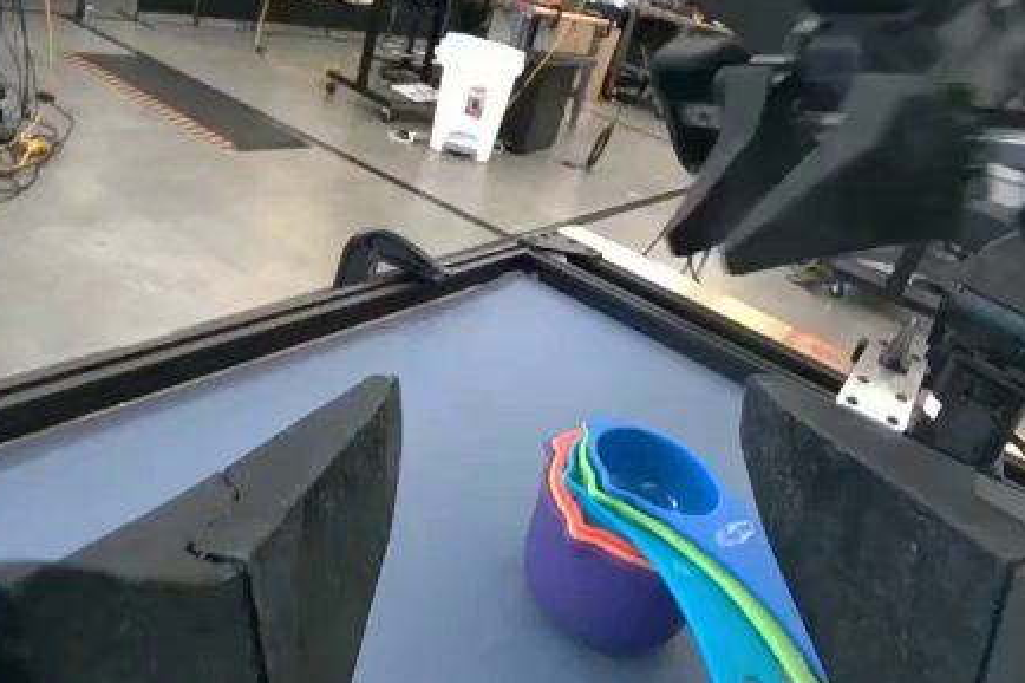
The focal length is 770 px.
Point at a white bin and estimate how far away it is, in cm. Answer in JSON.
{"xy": [480, 62], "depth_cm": 395.8}
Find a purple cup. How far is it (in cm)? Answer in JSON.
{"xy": [605, 599], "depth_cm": 30.2}
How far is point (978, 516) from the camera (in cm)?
6.5
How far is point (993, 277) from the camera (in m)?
0.500
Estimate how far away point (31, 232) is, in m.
2.270
